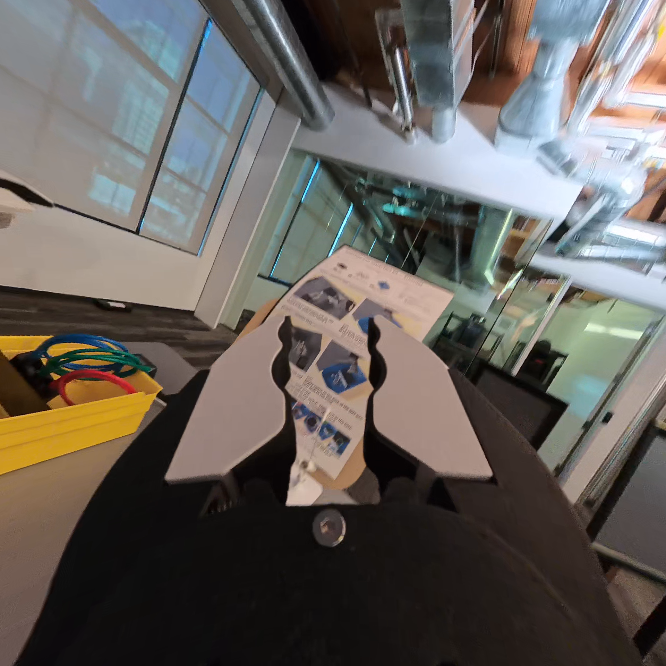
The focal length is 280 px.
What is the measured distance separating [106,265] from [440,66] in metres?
3.160

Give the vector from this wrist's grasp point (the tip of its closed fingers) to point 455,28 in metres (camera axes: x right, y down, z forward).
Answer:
(0.728, -1.789, 1.505)

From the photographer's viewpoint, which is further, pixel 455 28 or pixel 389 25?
pixel 389 25

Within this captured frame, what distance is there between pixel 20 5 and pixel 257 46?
184.4cm

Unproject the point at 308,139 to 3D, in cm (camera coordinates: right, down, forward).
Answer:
(-28.2, -226.1, 327.3)

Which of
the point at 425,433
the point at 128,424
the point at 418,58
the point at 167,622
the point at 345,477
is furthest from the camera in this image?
the point at 418,58

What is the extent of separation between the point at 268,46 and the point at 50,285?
2.718 meters

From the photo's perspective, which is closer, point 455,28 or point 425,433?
point 425,433

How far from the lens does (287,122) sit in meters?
3.242

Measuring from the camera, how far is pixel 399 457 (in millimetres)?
67

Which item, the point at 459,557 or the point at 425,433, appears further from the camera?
the point at 425,433

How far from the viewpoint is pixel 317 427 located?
1.531 ft

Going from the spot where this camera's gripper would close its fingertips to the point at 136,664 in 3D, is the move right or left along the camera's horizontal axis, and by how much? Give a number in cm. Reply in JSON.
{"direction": "left", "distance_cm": 2.4}

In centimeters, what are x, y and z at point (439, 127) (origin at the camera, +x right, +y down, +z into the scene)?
(95.2, -183.1, 249.3)

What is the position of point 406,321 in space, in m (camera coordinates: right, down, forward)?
(0.138, -0.022, 0.522)

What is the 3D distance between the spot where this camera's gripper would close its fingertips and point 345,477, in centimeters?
36.7

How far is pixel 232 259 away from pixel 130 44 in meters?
1.898

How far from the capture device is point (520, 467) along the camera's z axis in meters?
0.064

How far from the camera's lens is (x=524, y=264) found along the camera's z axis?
134.26 inches

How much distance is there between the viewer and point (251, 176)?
11.194ft

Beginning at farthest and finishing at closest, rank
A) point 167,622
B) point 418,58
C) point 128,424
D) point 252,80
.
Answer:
point 252,80 > point 418,58 > point 128,424 > point 167,622

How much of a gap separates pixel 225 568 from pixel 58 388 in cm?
58.6

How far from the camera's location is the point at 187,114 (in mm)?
2697

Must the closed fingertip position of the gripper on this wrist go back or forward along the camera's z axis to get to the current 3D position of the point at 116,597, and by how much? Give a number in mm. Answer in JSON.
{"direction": "back", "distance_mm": 103}

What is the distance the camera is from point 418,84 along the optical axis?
2.119 meters

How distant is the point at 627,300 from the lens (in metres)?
3.084

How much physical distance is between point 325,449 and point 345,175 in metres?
5.180
